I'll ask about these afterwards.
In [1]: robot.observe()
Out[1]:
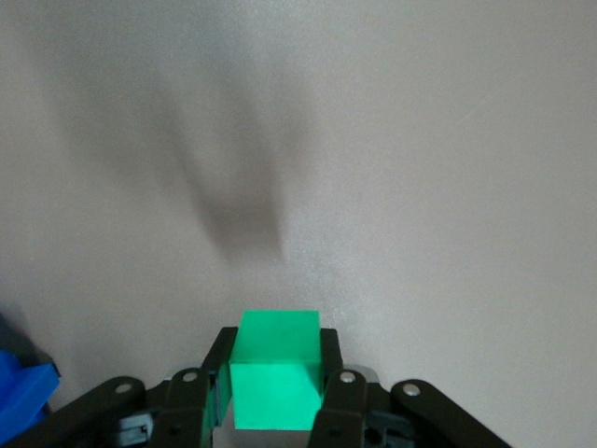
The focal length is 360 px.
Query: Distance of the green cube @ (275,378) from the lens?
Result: 12.9 centimeters
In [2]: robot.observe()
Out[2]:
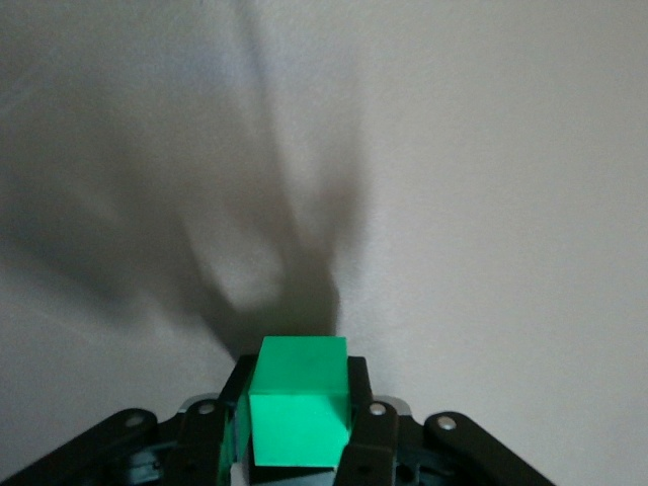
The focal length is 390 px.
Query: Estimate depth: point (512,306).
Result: 18.6 centimeters
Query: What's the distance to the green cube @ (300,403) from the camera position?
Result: 12.9 centimeters
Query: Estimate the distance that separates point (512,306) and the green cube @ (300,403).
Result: 11.5 centimeters
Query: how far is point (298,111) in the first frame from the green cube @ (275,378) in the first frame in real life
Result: 14.8 centimeters
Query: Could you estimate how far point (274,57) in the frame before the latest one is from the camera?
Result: 20.2 centimeters
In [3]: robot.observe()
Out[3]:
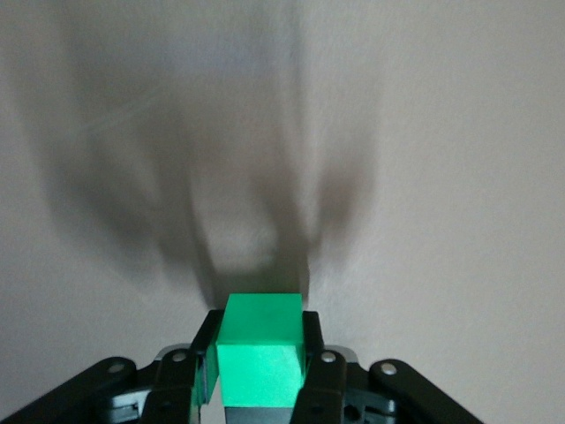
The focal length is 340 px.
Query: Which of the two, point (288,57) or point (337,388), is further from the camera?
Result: point (288,57)
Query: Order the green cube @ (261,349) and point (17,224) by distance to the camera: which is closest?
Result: the green cube @ (261,349)
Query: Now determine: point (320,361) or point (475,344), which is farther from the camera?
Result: point (475,344)
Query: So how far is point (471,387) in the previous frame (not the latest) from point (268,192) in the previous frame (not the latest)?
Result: 14.6 centimeters
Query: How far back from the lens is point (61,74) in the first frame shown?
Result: 19.7 centimeters
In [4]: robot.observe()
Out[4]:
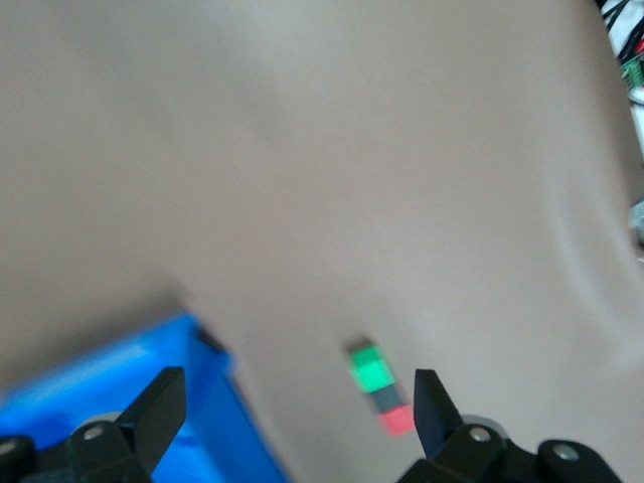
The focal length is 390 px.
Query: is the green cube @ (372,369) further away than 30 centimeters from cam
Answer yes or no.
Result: yes
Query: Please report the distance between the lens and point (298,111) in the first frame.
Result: 21.2 centimeters
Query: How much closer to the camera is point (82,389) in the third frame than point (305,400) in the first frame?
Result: 3.3 centimeters
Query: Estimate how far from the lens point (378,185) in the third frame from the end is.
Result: 15.0 centimeters
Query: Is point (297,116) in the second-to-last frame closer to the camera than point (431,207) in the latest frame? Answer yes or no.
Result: yes
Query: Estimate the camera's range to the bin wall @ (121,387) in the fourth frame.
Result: 49.8 centimeters
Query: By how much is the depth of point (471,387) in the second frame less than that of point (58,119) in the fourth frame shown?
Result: 23.0 centimeters
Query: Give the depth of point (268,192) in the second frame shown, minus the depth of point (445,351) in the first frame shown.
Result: -13.1 centimeters
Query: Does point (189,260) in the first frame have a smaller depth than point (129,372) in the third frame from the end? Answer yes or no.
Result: no
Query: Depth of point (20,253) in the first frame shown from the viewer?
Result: 22.7 centimeters
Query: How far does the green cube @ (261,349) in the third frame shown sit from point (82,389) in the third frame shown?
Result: 5.9 centimeters
